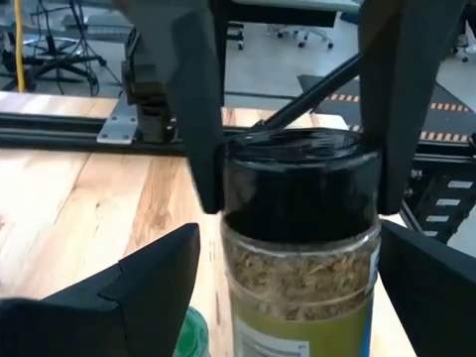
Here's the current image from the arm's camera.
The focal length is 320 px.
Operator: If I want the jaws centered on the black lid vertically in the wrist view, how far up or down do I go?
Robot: You need 1.3 inches up.
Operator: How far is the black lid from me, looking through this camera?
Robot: Looks like 2.7 inches.
